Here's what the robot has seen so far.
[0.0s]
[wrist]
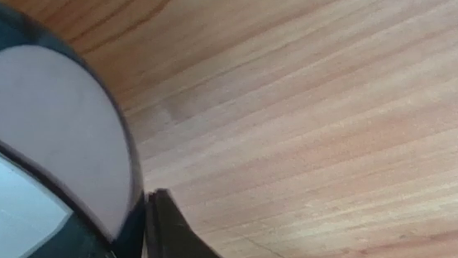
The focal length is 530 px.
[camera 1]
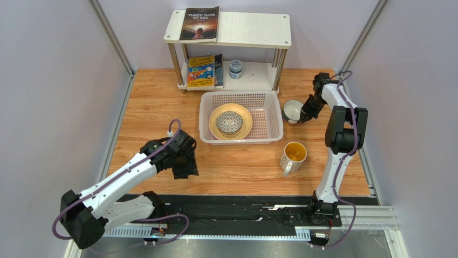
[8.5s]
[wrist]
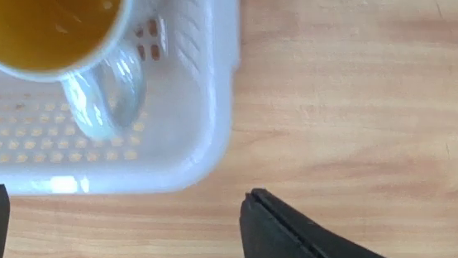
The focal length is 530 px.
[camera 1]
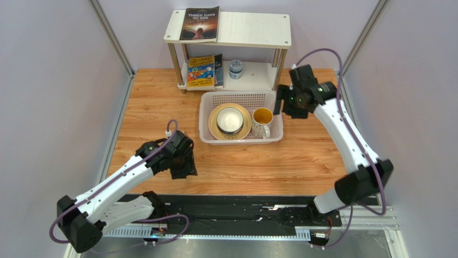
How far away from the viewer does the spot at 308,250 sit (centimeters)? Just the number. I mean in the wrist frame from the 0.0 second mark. 20.1
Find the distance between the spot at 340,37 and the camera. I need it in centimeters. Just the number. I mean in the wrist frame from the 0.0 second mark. 14.0
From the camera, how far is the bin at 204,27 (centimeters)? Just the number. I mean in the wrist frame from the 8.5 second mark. 24.5
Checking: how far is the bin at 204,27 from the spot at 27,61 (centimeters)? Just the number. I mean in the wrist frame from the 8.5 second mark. 8.2
